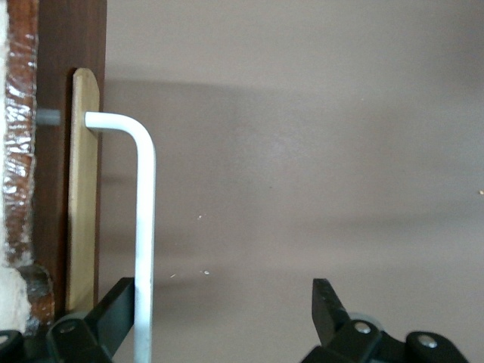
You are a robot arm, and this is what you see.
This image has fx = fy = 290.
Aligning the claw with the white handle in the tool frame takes 2.3in to the left and 3.7in up.
